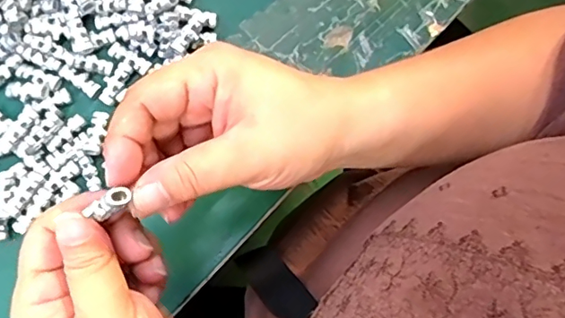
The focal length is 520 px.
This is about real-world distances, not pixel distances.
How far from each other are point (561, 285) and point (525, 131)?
0.129 metres

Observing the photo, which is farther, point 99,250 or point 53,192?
point 53,192

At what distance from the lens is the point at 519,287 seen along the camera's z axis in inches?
7.53

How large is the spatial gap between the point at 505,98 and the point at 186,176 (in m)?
0.179

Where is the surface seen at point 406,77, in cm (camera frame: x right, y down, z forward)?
(6.2, -4.1, 26.3)

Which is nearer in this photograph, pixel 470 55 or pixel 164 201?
pixel 164 201

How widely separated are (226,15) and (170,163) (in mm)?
178

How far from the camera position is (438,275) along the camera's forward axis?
218 mm

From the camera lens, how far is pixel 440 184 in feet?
0.859

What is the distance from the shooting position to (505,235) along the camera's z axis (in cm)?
20.8

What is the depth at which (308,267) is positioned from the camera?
0.400 metres

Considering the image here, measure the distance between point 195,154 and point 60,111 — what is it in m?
0.168

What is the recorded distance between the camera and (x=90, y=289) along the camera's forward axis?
216 mm

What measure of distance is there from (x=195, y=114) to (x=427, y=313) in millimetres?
130

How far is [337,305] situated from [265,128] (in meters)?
0.094

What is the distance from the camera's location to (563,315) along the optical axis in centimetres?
17.9

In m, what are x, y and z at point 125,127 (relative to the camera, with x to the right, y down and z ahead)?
(-0.066, -0.013, 0.218)

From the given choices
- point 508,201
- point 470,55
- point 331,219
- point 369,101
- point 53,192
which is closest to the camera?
point 508,201

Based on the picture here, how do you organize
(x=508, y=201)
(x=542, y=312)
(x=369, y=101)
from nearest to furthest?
(x=542, y=312) → (x=508, y=201) → (x=369, y=101)

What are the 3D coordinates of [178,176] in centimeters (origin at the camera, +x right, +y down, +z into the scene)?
(-4.4, 0.8, 22.1)

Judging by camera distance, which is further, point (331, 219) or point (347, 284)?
point (331, 219)

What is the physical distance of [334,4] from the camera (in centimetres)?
37.0

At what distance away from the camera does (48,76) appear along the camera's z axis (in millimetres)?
349
